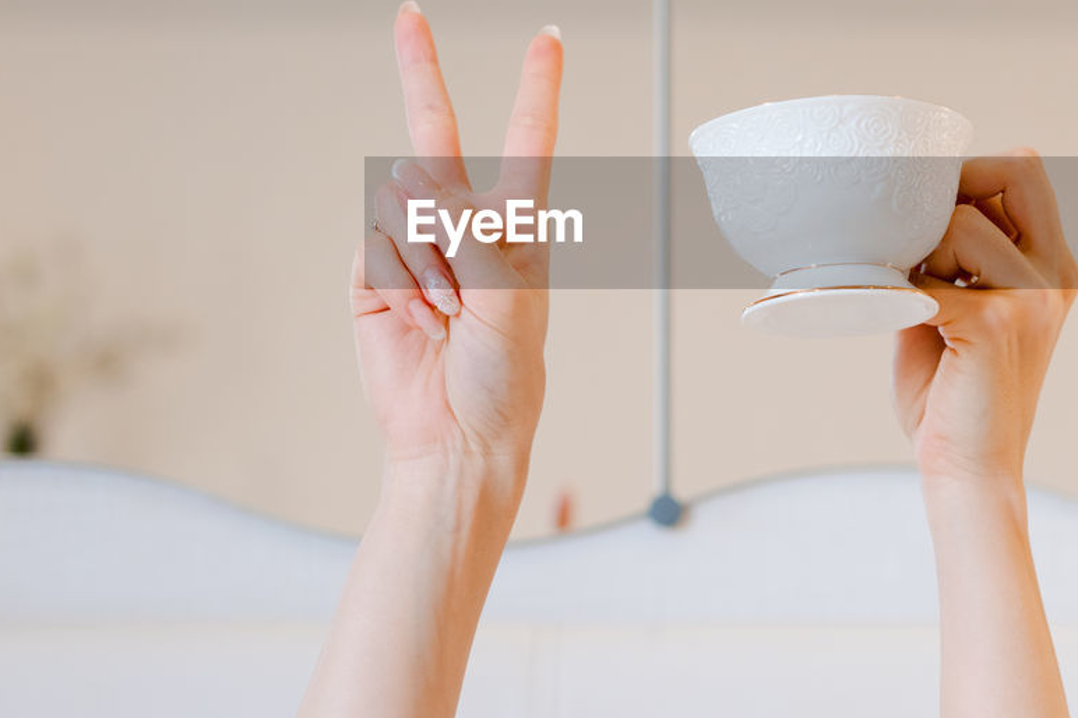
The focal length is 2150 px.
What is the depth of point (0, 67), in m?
1.276
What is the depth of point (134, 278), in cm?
126.0
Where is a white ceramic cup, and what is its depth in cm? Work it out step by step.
Position in the image: (835, 201)
Endpoints: (710, 192), (950, 213)
Span in the image = √((950 − 710)² + (213 − 192)²) = 241 px
Actual span ≈ 9.6 cm
Depth = focal length × actual span / span in the image = 2150 × 9.6 / 241 = 85.6 cm
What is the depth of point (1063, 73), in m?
1.274
